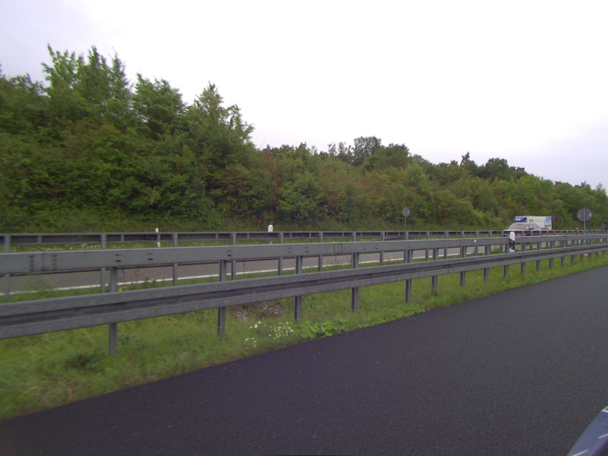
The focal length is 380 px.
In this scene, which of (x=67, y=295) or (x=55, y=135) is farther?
(x=55, y=135)

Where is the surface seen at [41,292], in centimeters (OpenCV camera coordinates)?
(-435, 104, 636)

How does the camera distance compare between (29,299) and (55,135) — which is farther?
(55,135)

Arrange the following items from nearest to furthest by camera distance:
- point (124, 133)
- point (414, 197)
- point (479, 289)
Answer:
1. point (479, 289)
2. point (124, 133)
3. point (414, 197)

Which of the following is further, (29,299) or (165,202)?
(165,202)

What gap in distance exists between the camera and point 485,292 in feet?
27.5

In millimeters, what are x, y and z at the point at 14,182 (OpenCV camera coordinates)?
(-13156, -1994, 17416)

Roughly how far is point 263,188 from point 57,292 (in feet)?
61.9

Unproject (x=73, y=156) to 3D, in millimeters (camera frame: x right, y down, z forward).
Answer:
(-11405, -3414, 18886)

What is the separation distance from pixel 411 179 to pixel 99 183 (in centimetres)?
2996

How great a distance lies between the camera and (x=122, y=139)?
1975cm

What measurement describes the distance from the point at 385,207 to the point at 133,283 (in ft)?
96.6

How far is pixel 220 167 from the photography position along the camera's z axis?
85.7ft

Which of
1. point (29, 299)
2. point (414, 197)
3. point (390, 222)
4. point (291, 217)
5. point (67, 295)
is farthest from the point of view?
point (414, 197)

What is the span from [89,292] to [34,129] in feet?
55.5

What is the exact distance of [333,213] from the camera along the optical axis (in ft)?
101

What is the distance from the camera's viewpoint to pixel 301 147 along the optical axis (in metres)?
33.6

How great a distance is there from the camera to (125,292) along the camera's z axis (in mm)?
7086

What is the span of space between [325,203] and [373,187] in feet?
31.5

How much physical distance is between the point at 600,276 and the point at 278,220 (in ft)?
61.9

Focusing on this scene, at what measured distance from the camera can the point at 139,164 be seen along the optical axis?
20.4 m

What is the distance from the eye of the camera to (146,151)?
2160 cm

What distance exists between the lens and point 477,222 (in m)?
44.8
